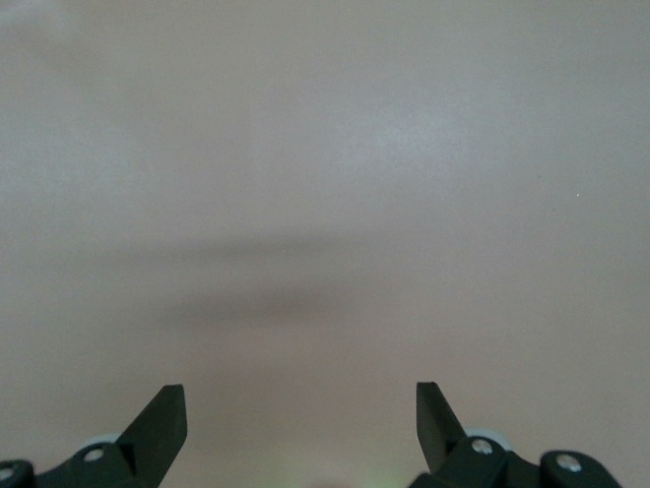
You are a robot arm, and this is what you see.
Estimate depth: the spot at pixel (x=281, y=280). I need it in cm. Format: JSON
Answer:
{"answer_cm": 64.8}
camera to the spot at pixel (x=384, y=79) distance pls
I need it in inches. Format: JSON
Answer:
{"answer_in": 23.1}
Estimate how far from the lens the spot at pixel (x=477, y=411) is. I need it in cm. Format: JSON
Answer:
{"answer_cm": 66.9}
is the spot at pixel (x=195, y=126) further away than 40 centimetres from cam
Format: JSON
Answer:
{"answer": true}
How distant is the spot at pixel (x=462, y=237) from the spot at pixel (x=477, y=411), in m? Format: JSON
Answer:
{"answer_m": 0.304}
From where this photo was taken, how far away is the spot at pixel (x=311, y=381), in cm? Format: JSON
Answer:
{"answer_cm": 67.6}
